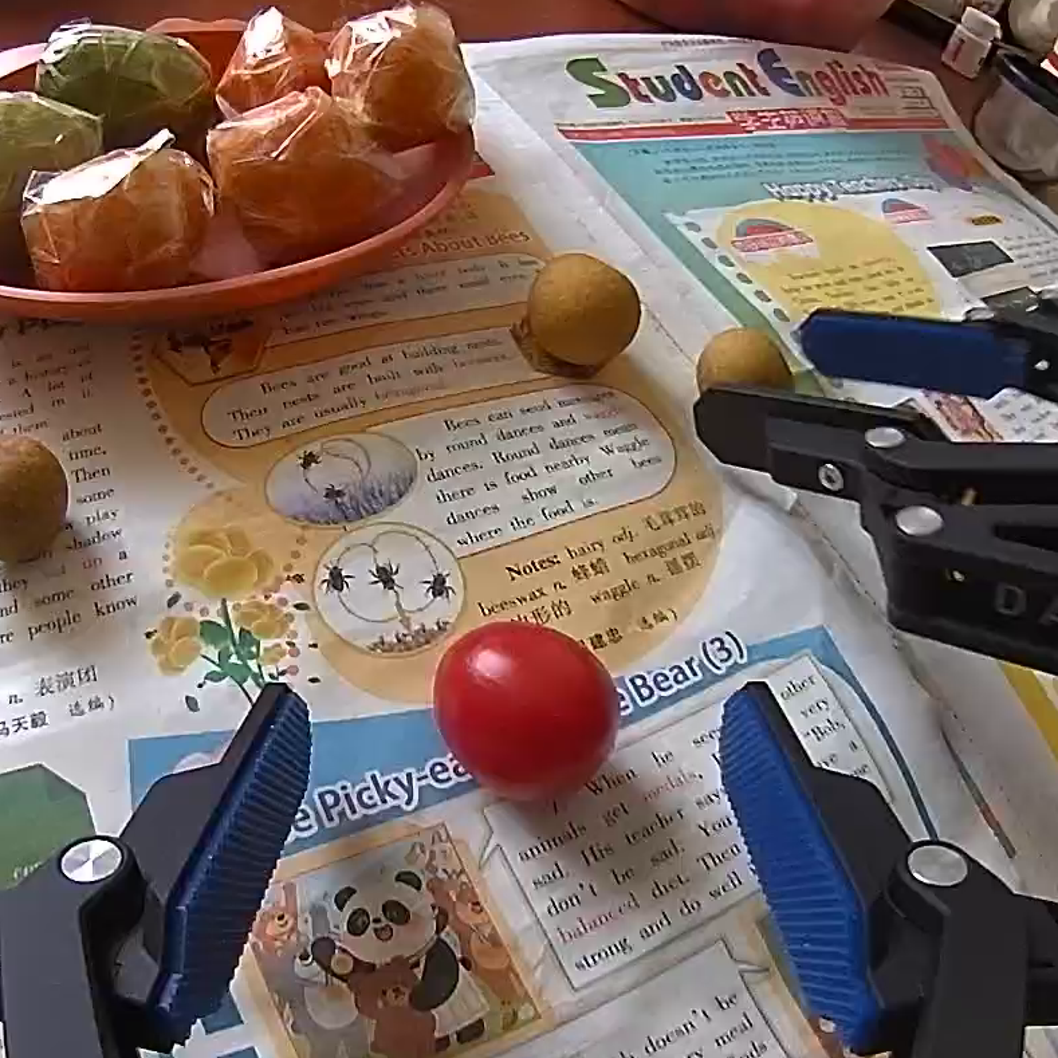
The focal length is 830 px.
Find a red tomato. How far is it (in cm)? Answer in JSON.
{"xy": [522, 696], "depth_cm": 12.0}
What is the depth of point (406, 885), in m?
0.12
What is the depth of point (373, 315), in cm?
19.2
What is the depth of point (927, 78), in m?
0.36
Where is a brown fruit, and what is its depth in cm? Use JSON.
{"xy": [8, 502], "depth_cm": 12.7}
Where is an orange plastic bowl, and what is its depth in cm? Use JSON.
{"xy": [440, 169], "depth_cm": 19.1}
